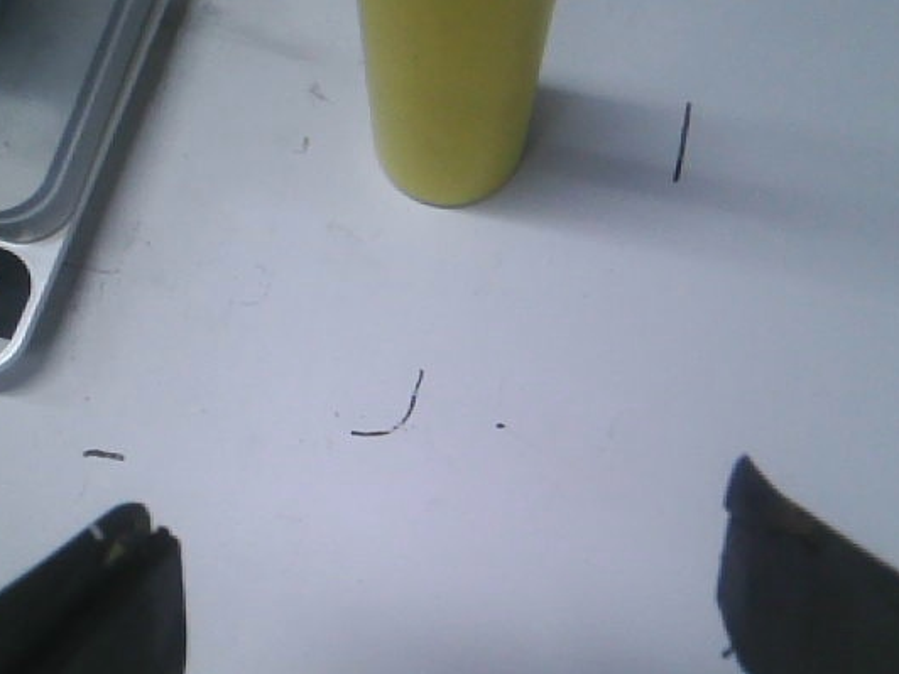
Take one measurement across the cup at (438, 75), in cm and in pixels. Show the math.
Actual span: about 5.6 cm
Edges: (367, 75), (538, 75)
Span in pixels = 538 - 367 = 171 px
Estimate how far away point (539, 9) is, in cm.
23.9
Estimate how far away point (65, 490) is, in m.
0.306
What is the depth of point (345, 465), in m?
0.310
